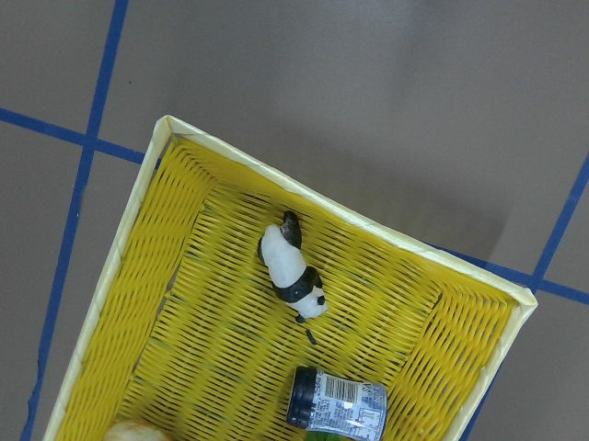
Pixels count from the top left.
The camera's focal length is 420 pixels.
How far away does the spot at column 53, row 399 sit from the point where this was shot, in millimeters?
400
What depth would a depth sensor at the camera report for the toy panda at column 290, row 270, in millimeters?
322
For the log: distance between the toy panda at column 290, row 270 and the spot at column 573, row 72, in millimeters?
277
If I'm looking through this camera, how far away is the spot at column 426, row 390, in millimeters?
356
please estimate depth for the spot at column 366, row 152
In millimeters, please.
353
Kindly provide the distance between the spot at column 128, row 350 and the spot at column 166, row 223. In millimeters, please.
120
distance from camera to the spot at column 166, row 223, in millimeters?
329
